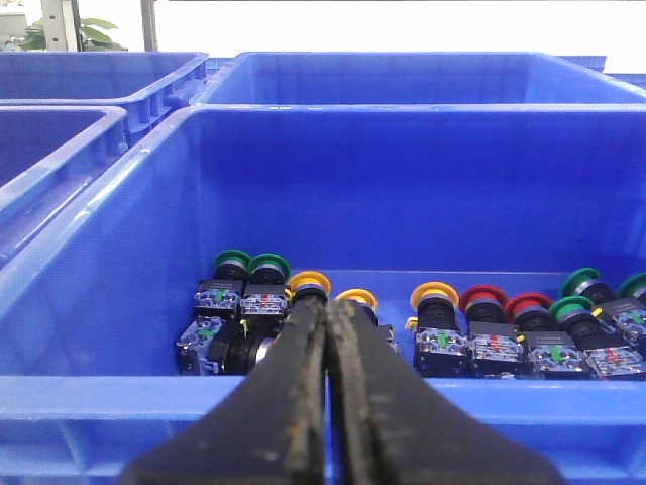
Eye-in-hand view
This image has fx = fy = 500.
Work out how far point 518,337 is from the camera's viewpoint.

About 35.7 centimeters

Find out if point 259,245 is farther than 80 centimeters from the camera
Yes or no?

No

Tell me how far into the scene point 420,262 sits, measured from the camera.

About 46.1 centimeters

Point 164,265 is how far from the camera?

About 32.8 centimeters

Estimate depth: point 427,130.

About 40.6 centimeters

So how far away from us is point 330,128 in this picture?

About 40.6 centimeters

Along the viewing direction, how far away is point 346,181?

About 42.6 centimeters

